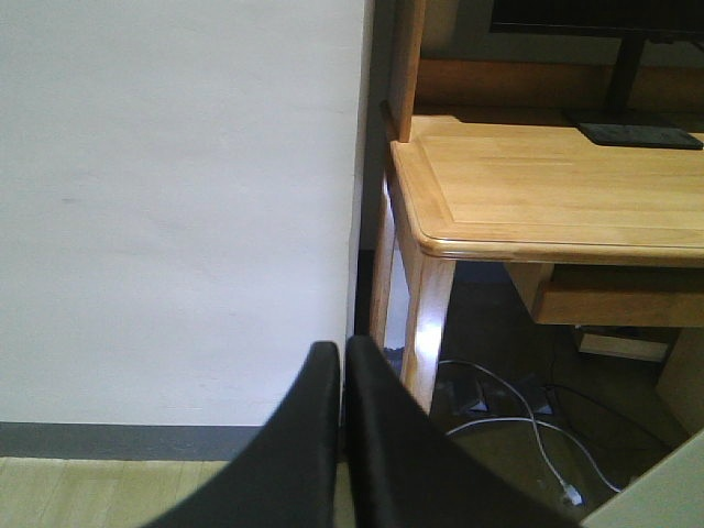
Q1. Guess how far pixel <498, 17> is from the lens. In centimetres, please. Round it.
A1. Approx. 77 cm

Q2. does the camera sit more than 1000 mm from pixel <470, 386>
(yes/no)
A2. Yes

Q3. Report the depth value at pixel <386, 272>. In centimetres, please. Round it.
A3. Approx. 111 cm

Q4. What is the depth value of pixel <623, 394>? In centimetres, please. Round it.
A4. Approx. 140 cm

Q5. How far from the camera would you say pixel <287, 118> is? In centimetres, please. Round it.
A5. Approx. 80 cm

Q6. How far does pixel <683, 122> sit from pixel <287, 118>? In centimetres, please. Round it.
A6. Approx. 64 cm

